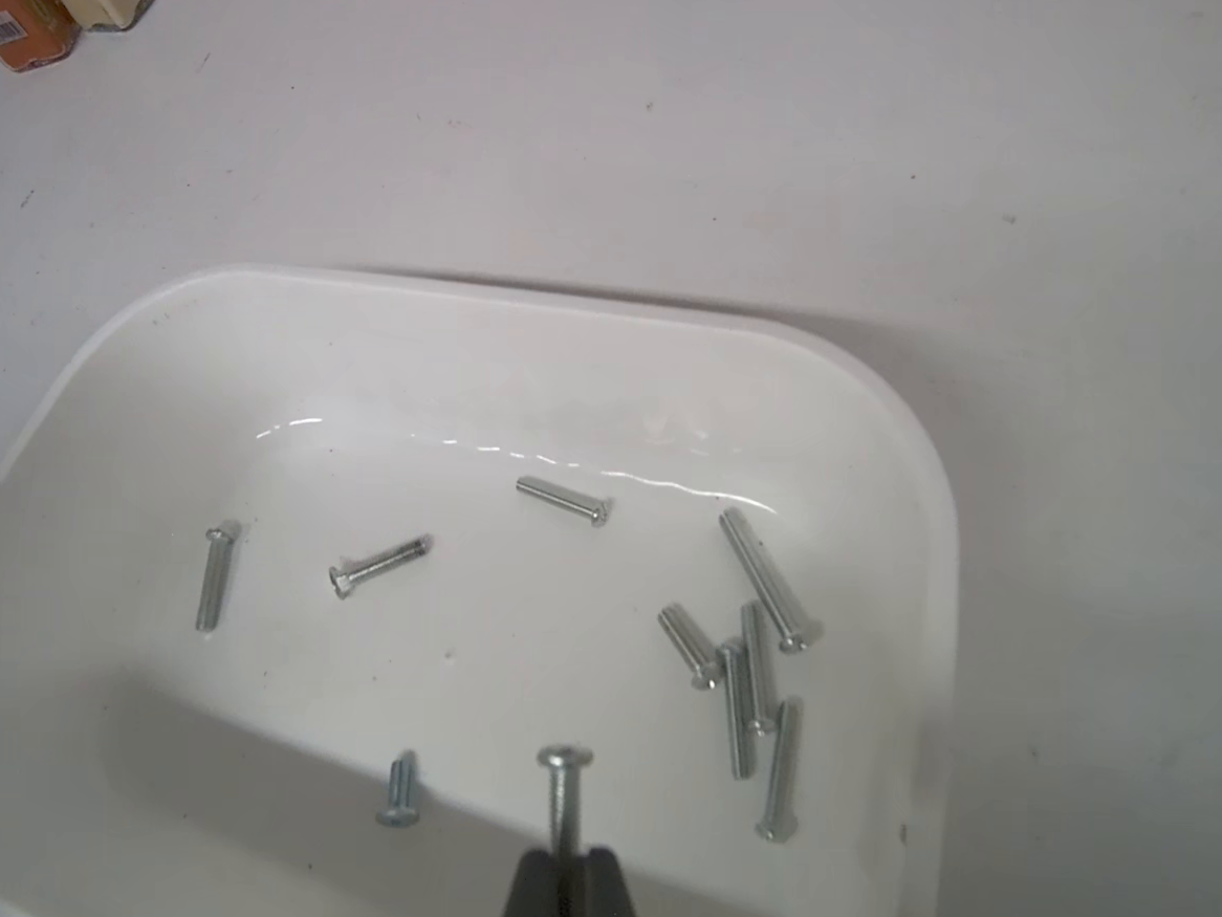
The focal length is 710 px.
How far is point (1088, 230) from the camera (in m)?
0.25
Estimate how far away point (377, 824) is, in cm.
20.2
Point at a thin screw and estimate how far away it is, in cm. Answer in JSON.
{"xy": [225, 533], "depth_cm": 25.0}
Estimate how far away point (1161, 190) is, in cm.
24.8
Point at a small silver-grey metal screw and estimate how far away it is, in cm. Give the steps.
Pixel: (344, 573)
Endpoints: (332, 585), (424, 534)
Size in the image = sqrt((424 - 332)^2 + (585 - 534)^2) = 105 px
Real size: about 3.4 cm
Distance from the camera = focal length * real size / size in the image = 710 * 3.4 / 105 = 23.0 cm
